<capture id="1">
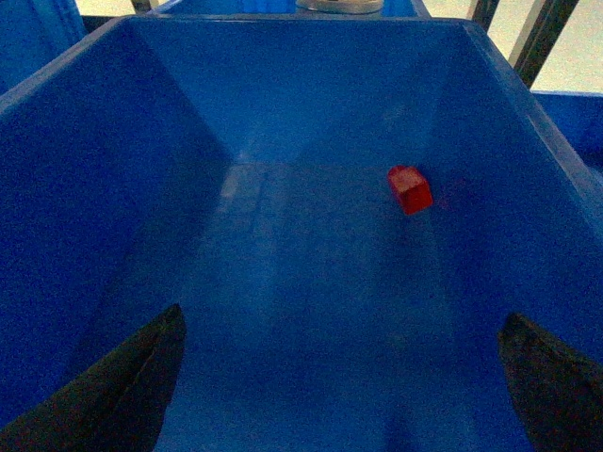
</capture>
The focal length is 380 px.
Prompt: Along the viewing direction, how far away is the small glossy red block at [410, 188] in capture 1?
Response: 0.399 meters

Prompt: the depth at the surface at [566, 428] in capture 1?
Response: 0.077 meters

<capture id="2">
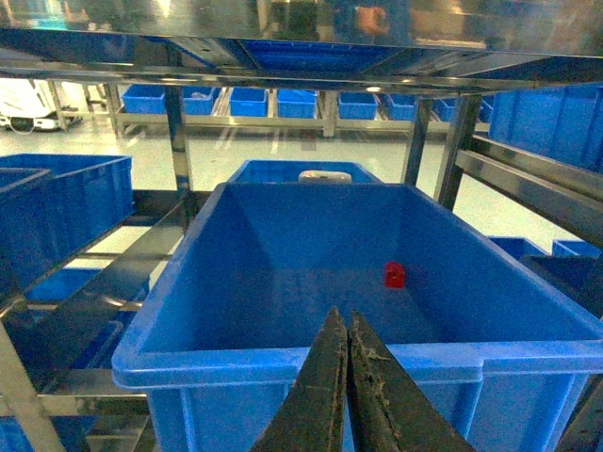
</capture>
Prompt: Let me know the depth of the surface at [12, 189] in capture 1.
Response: 0.239 meters

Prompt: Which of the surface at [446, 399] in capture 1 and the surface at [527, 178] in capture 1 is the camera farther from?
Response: the surface at [446, 399] in capture 1

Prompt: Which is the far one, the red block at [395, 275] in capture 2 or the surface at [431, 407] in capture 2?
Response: the red block at [395, 275] in capture 2

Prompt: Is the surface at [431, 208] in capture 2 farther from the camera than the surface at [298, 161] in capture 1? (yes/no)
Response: yes

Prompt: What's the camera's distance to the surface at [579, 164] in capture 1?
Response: 0.194 meters

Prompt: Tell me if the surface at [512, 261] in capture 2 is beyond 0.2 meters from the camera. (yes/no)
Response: yes

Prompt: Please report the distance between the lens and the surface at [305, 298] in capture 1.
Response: 0.341 meters

